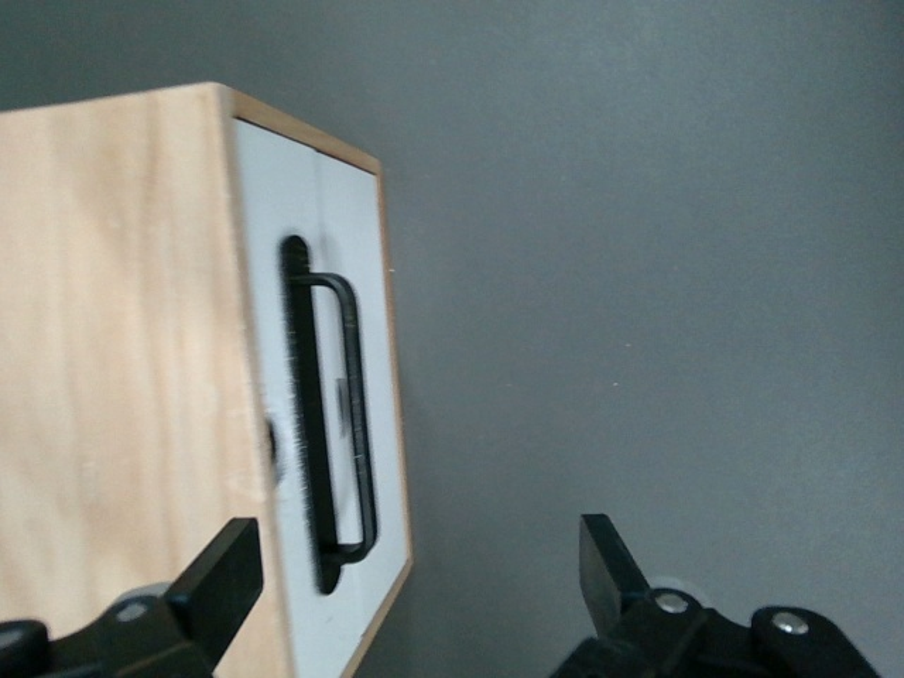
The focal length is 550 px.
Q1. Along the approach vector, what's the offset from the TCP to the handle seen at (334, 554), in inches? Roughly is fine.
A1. ~6 inches

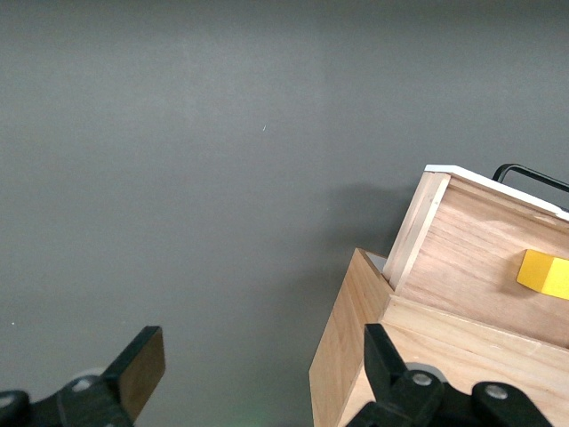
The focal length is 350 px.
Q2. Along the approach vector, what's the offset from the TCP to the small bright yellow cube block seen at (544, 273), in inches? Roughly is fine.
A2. ~10 inches

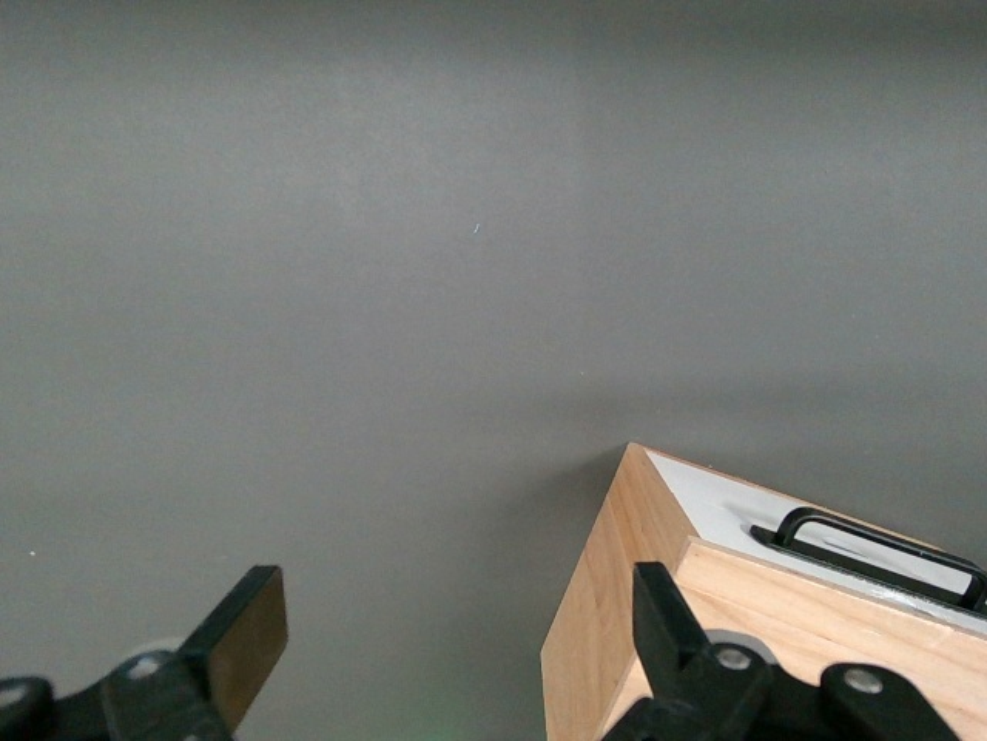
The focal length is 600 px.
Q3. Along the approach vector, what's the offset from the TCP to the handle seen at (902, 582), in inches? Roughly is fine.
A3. ~11 inches

